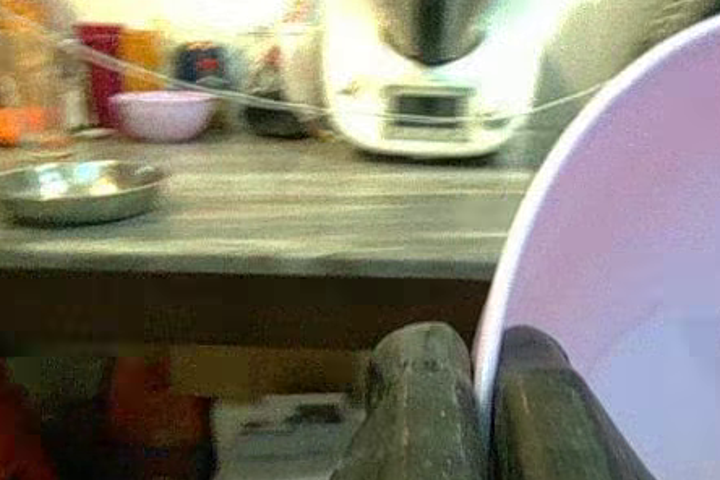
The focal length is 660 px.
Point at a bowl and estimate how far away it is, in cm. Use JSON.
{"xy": [156, 115], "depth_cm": 95.1}
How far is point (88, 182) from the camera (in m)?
0.667
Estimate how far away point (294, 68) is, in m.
1.067
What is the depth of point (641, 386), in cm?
12.5
